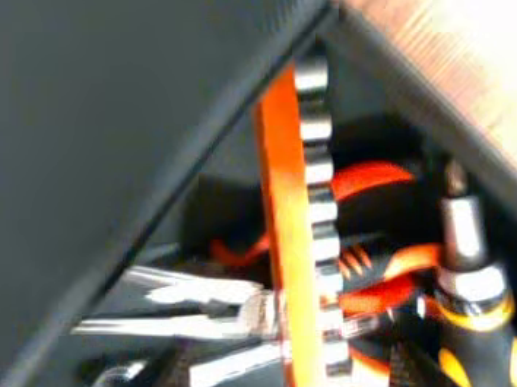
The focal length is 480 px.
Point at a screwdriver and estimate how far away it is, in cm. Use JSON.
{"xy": [482, 354], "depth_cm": 17.1}
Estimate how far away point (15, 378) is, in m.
0.094
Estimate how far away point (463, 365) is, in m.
0.175
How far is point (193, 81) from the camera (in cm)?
7.7
